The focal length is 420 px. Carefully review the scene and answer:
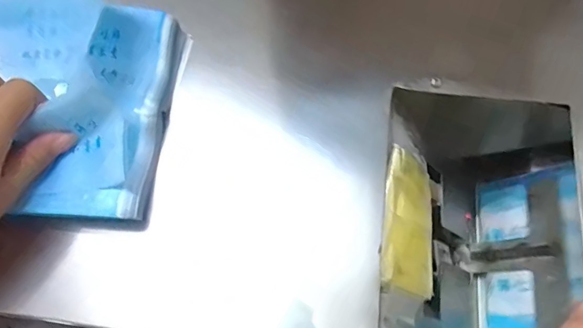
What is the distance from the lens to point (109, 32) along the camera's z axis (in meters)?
0.307

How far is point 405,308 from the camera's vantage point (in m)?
0.298

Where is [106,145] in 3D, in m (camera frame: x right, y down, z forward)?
(-0.121, -0.012, 0.272)

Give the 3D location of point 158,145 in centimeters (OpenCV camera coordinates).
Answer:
(-9.3, -1.3, 29.4)

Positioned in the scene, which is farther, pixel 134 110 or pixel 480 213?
pixel 480 213

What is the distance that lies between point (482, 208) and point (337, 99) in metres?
0.245

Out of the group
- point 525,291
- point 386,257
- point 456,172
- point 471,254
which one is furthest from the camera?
point 456,172

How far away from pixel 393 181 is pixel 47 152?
0.232m

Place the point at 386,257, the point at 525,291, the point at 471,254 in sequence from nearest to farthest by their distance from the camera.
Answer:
the point at 386,257
the point at 525,291
the point at 471,254

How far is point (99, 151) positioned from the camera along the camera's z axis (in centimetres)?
27.2

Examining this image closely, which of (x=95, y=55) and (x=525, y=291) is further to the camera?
(x=525, y=291)

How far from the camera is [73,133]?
0.277 metres

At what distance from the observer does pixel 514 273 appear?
1.212 feet

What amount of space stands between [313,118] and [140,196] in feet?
1.202

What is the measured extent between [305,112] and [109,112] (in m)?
0.352

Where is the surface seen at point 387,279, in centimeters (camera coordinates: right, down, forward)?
(6.3, 7.6, 27.5)

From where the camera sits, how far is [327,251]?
671 millimetres

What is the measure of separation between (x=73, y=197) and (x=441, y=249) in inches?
11.77

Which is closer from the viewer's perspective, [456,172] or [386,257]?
[386,257]

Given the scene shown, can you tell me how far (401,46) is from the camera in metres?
0.534

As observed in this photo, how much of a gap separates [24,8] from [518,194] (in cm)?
42.9

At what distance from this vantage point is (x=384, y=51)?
53.8 cm

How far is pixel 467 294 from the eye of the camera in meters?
0.397
